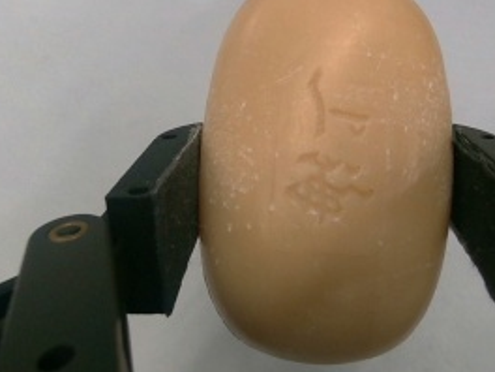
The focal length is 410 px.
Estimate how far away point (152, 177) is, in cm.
7.6
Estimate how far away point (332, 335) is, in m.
0.084
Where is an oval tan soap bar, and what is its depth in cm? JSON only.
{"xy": [327, 183], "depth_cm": 7.9}
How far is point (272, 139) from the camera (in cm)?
8.1
